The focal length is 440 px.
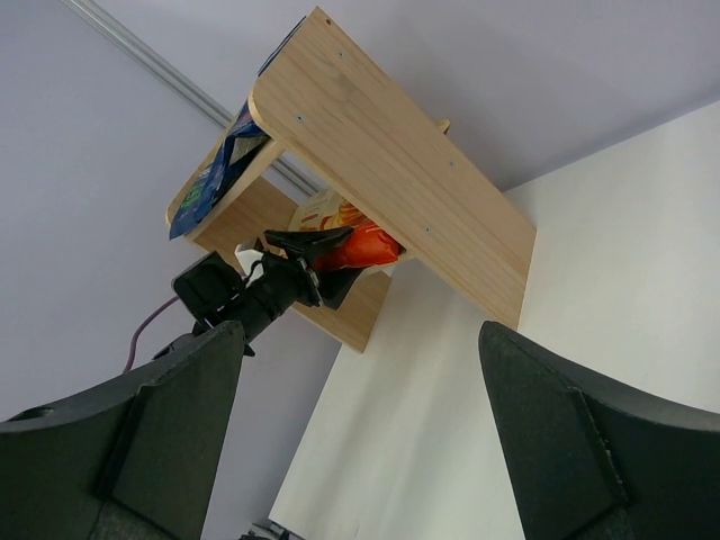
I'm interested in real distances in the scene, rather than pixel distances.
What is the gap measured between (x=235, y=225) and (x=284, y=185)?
232 mm

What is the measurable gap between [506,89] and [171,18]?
2.110 ft

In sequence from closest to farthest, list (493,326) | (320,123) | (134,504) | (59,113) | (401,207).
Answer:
(134,504)
(493,326)
(320,123)
(401,207)
(59,113)

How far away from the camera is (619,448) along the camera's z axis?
0.069 metres

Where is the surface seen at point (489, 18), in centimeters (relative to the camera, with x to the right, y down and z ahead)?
(18.2, -37.2, 63.3)

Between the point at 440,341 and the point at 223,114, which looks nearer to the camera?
the point at 440,341

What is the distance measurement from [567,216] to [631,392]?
2.229ft

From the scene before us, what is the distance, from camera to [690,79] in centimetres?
60.8

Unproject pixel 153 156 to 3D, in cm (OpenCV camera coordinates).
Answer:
(-44.0, -24.6, 91.3)

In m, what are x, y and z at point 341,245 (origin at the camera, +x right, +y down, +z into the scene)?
(-0.031, -0.039, 0.599)

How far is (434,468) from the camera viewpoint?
0.615m

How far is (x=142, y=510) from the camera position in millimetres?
83

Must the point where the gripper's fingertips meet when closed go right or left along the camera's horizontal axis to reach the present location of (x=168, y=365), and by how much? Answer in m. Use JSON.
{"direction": "left", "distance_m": 0.045}

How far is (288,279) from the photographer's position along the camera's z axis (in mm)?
574

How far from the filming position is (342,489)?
2.421 ft

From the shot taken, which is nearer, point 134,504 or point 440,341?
point 134,504

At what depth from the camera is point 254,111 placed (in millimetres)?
465

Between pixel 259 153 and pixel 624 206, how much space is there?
51.3cm

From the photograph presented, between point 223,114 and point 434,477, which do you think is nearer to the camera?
point 434,477

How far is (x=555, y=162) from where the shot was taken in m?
0.798

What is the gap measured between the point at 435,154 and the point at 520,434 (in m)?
0.552

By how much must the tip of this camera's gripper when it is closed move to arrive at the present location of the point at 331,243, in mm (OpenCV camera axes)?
(-42, -60, 429)

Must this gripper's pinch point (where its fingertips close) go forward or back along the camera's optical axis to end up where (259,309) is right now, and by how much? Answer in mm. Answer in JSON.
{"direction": "forward", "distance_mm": 400}

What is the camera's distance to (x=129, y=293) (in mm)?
839

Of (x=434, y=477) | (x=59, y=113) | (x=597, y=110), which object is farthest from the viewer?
(x=59, y=113)

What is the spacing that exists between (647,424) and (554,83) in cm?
73.8

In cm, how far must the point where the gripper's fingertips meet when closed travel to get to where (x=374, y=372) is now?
73.9
